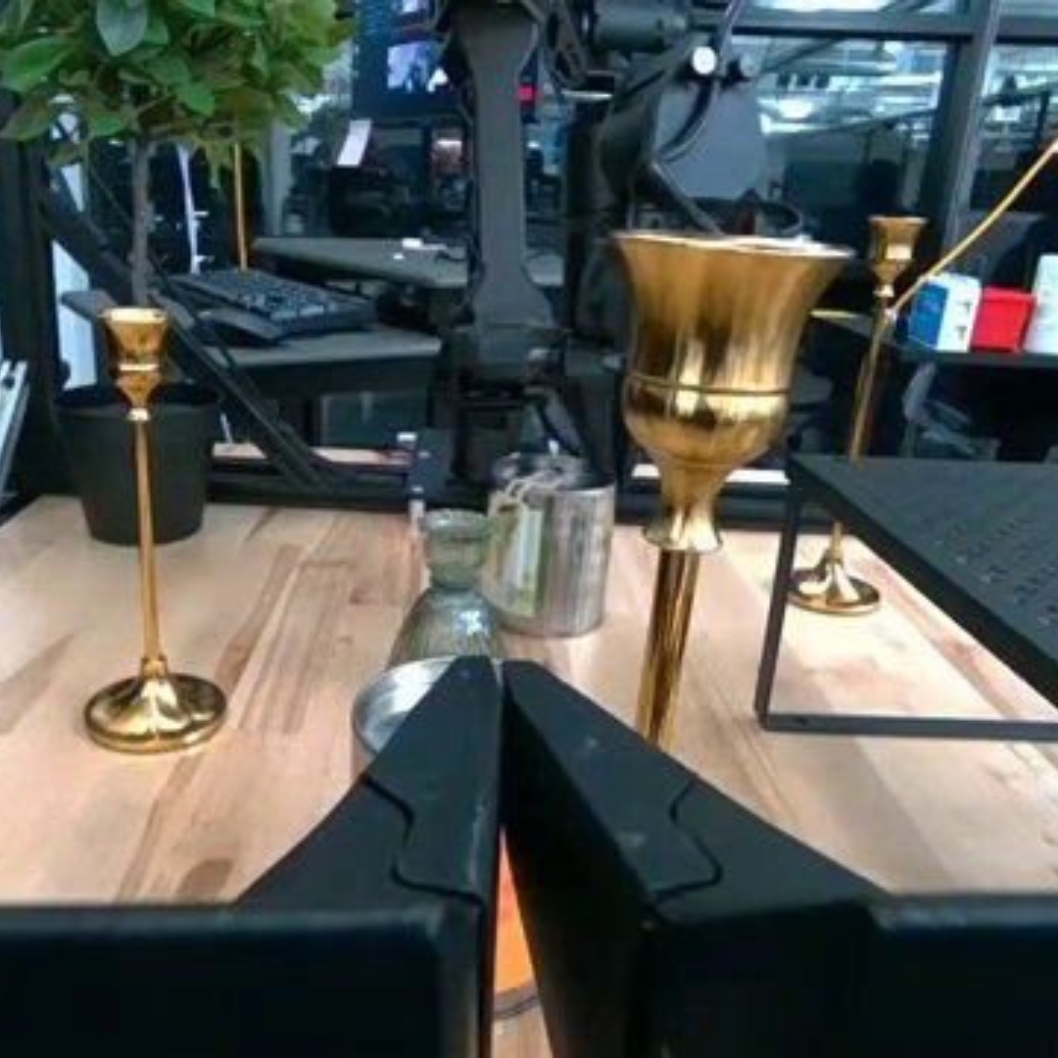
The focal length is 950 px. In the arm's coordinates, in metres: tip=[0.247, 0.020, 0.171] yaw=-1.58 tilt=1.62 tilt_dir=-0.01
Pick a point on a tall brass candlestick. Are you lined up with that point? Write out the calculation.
Tall brass candlestick: at (151, 715)
Going straight down, the gripper lands: below the picture
Offset right in the picture ≈ -0.136 m
Offset up in the picture ≈ 0.304 m
Picture right, in the arm's axes = (cos(yaw), sin(yaw)) = (cos(-1.58), sin(-1.58)) = (-0.009, -1.000)
Picture up, in the arm's axes = (-sin(yaw), cos(yaw)) = (1.000, -0.009)
Move = offset right * picture right + offset up * picture up = -0.136 * (-0.009, -1.000) + 0.304 * (1.000, -0.009) = (0.305, 0.133) m
Goal = tip + move = (0.247, 0.020) + (0.305, 0.133) = (0.552, 0.153) m
Length of the move = sqrt(0.305^2 + 0.133^2) = 0.333 m
Lined up (within 0.02 m)? 0.333 >= 0.02, so no
